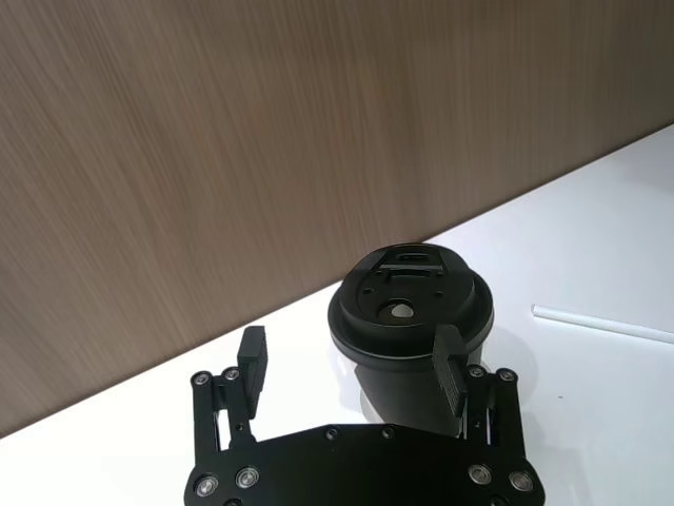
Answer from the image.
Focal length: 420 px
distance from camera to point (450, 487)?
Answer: Roughly 4.2 inches
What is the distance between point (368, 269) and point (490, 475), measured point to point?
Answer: Roughly 5.3 inches
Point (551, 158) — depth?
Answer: Roughly 20.3 inches
